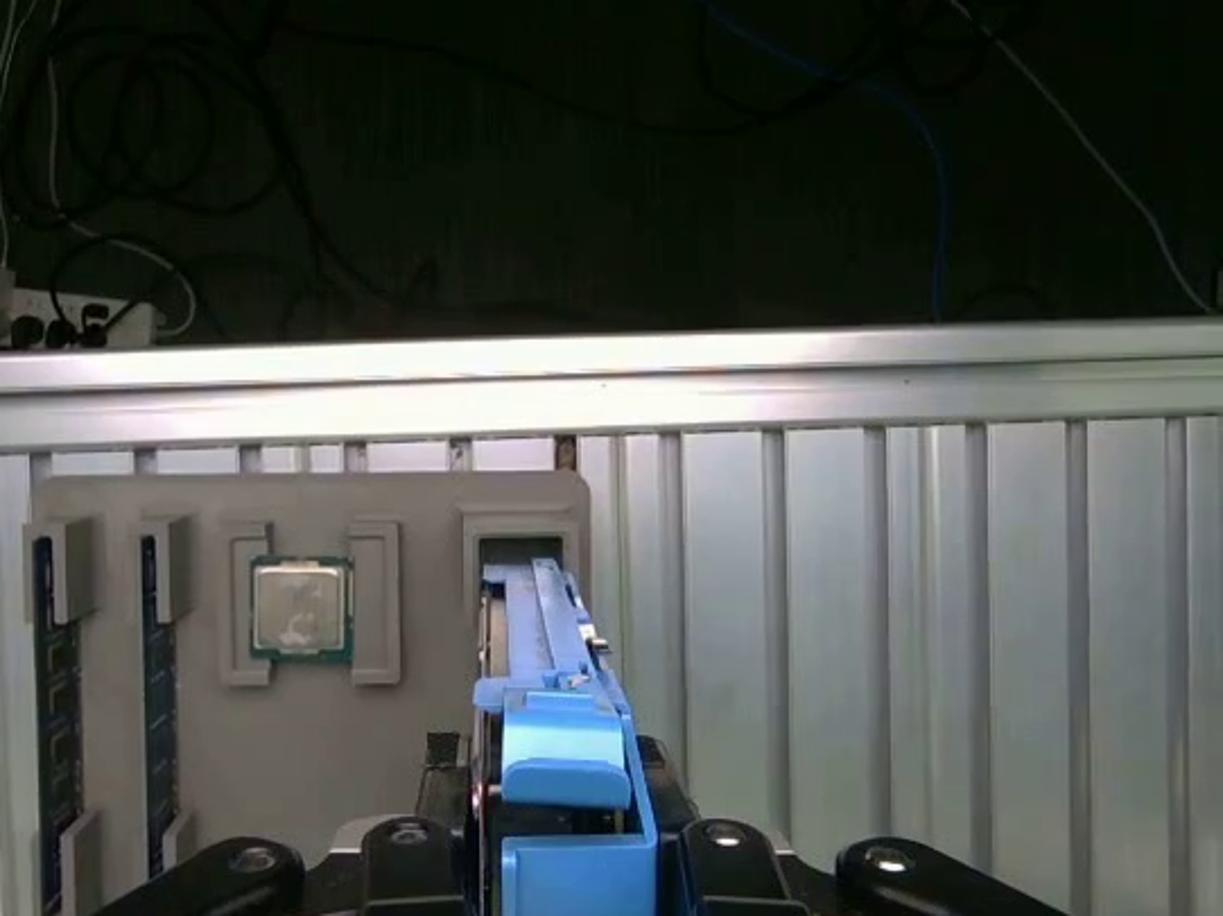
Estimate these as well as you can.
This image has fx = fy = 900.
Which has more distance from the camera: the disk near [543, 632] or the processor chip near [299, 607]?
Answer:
The processor chip.
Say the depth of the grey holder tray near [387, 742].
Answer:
33.4 cm.
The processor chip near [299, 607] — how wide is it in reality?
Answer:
3.6 cm.
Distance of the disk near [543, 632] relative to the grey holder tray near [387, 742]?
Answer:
16.6 cm.
